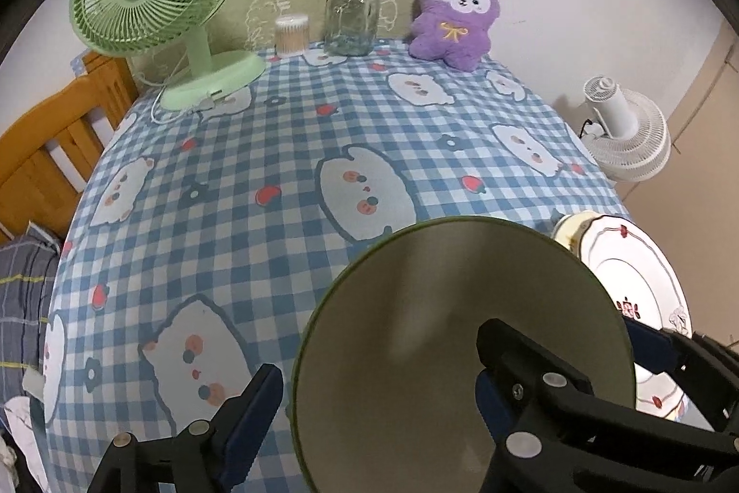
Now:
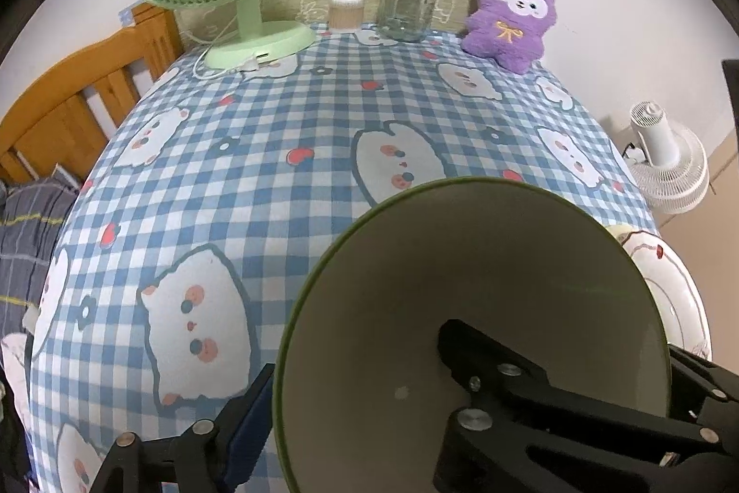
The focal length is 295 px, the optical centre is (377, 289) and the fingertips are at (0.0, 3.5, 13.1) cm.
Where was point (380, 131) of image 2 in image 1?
[339, 157]
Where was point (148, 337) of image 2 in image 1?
[157, 390]
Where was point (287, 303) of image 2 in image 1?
[281, 340]
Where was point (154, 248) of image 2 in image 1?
[146, 304]
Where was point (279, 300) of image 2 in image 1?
[272, 339]
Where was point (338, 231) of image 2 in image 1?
[316, 266]
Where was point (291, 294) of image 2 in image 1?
[282, 331]
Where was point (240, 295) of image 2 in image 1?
[236, 339]
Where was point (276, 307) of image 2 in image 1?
[271, 346]
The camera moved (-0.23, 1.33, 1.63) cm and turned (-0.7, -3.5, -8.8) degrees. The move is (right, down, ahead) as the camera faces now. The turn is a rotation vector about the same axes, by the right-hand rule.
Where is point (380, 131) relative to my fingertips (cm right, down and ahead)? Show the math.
Same point in image 1: (339, 157)
Lens distortion: too large to triangulate
Depth: about 23.7 cm
Right of the camera: about 0.2 cm
Down from the camera: about -14.1 cm
From the fingertips = (right, down, depth) - fingertips = (0.2, -14.1, 23.7) - (0.0, 3.5, 13.1) = (0.2, -17.6, 10.6) cm
Between the fingers? no
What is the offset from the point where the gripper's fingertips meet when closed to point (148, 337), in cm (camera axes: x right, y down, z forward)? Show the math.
Same point in image 1: (157, 390)
Lens distortion: too large to triangulate
Depth: about 14.8 cm
Right of the camera: about -15.0 cm
Down from the camera: about 3.1 cm
From the fingertips = (right, down, depth) - fingertips = (-15.0, 3.1, 14.8) - (0.0, 3.5, 13.1) = (-15.0, -0.4, 1.7) cm
Between the fingers? no
